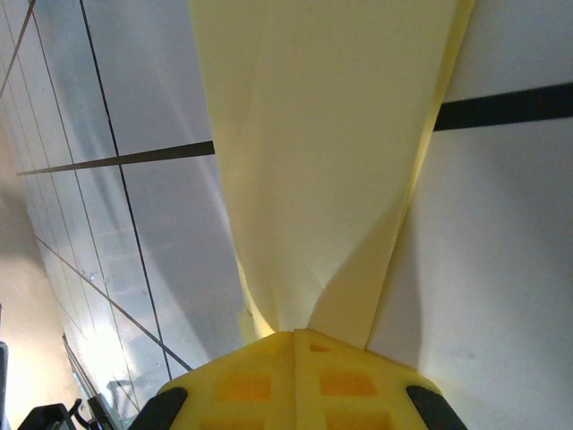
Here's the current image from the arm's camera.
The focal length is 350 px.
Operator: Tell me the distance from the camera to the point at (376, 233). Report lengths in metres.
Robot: ~0.067 m
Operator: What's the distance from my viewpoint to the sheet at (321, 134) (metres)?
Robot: ~0.071 m
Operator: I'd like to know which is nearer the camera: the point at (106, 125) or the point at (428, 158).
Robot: the point at (428, 158)
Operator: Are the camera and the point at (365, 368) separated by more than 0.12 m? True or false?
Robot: false
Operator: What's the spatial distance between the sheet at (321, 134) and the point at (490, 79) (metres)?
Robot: ~0.031 m
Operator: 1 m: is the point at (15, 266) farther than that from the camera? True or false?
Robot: false
